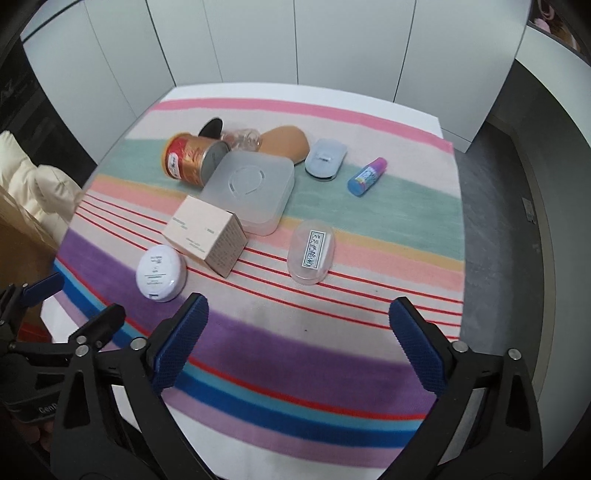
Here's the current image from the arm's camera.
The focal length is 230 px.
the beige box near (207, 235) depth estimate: 6.3in.
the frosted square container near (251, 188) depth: 8.2in.
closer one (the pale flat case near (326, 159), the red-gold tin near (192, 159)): The red-gold tin.
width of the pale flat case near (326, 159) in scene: 1.5in.
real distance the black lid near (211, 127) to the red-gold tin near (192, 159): 3.0in.
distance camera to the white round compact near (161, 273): 7.2in.
